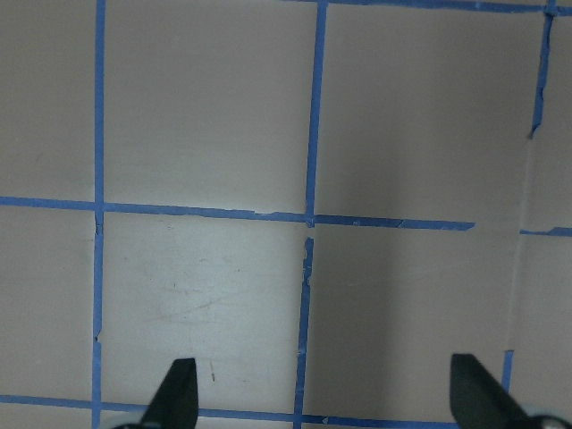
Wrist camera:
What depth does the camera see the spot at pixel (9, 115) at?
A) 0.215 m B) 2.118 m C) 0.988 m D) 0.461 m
D)
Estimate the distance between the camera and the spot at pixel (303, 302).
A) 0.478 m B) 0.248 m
A)
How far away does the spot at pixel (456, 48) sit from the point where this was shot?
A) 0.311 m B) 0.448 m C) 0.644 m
B)
